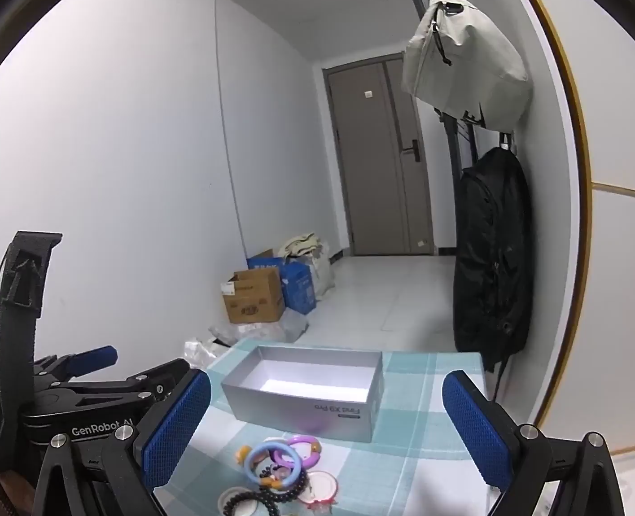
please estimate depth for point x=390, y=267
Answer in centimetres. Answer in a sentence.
Along the camera's viewing axis, point x=390, y=267 is 226.8 centimetres out.
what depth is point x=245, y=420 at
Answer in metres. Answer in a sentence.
From where the picture was taken, point x=245, y=420 is about 0.301 metres away.
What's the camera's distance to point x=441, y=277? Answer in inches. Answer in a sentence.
The z-distance from the camera to point x=441, y=277 is 73.5 inches.
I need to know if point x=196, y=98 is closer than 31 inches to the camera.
no
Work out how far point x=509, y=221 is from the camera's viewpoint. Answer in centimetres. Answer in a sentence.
Point x=509, y=221 appears at a camera distance of 40.2 centimetres.
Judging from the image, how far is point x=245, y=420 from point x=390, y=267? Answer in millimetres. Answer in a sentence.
Measured point to point, point x=245, y=420 and point x=390, y=267 are 2094 millimetres apart.
